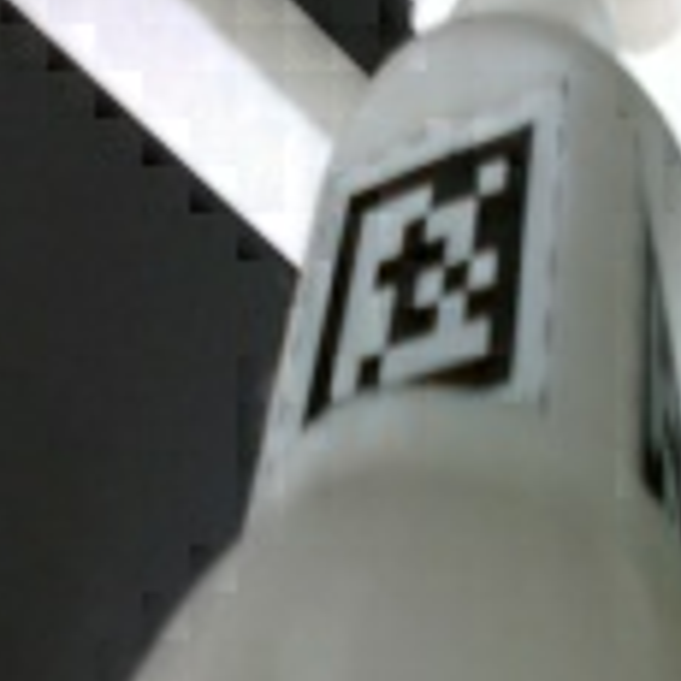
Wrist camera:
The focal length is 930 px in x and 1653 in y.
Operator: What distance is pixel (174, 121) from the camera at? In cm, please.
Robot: ~20.7 centimeters
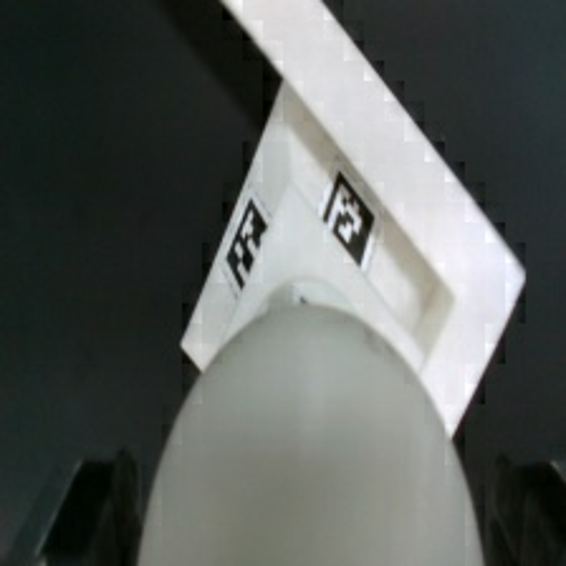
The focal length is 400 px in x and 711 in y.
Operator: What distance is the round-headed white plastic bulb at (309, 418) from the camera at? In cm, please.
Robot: ~7.3 centimeters
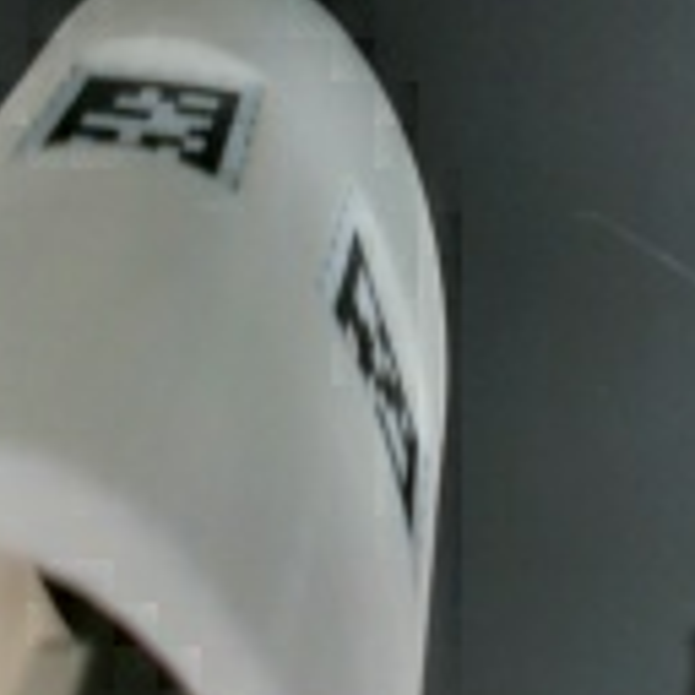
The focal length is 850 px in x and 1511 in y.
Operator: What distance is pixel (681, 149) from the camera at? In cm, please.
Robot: ~15.5 centimeters
